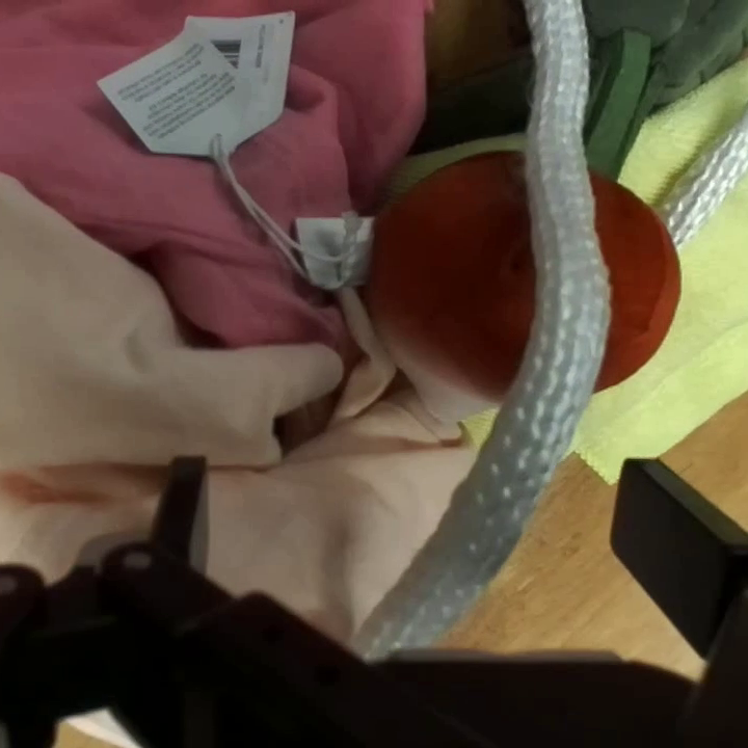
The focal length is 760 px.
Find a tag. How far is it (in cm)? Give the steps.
Location: (335, 261)
Opposite edges: (334, 218), (334, 290)
Size in the image = 290 − 218 = 72 px
Physical size ≈ 2.0 cm
Depth = focal length × physical size ÷ size in the image = 760 × 2.0 ÷ 72 = 21.1 cm
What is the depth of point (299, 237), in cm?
19.8
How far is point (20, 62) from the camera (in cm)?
21.0
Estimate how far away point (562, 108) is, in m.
0.18
